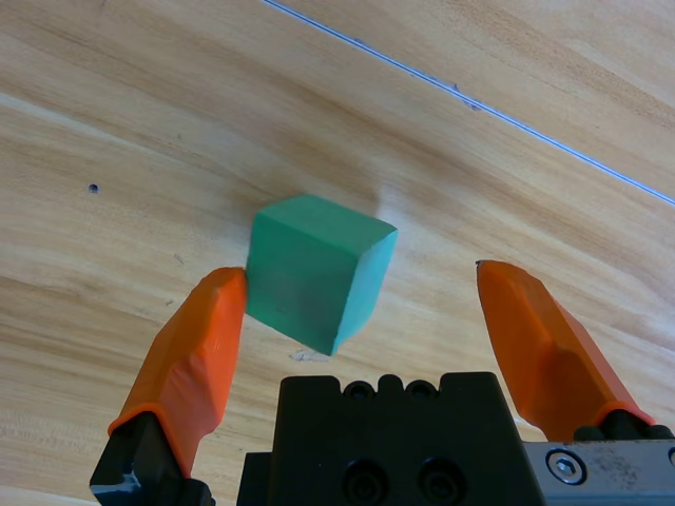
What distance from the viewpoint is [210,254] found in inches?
7.17

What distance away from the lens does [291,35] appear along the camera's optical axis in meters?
0.148

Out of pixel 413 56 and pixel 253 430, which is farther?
pixel 253 430

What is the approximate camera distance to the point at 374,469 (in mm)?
65

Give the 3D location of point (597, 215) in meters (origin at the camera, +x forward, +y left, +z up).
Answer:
(0.188, -0.119, 0.019)

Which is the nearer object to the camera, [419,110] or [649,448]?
[649,448]

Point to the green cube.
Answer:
[317, 274]

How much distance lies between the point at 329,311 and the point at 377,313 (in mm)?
73

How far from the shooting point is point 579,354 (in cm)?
9.3

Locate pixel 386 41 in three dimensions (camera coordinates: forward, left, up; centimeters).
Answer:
(15.1, -1.8, 7.9)

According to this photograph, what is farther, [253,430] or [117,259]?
[253,430]

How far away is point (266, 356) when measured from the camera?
208 millimetres

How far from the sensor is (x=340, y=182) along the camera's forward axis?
0.173 meters

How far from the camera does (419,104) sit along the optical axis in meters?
0.161

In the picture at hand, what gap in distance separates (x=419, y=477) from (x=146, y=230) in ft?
0.501

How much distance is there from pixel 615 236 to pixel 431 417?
0.563ft

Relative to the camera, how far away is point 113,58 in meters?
0.147

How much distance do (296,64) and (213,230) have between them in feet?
0.246
